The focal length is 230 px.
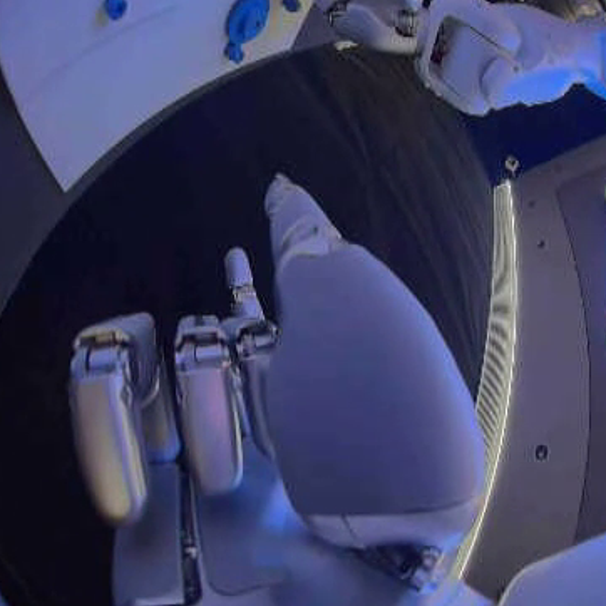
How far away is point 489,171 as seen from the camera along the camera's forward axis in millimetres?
1912

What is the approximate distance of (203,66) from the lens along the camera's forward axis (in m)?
0.197

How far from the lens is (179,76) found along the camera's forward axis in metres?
0.179

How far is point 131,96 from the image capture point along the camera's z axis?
0.143m

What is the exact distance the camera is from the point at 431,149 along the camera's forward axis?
1245mm

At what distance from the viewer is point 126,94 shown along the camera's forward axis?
136 millimetres
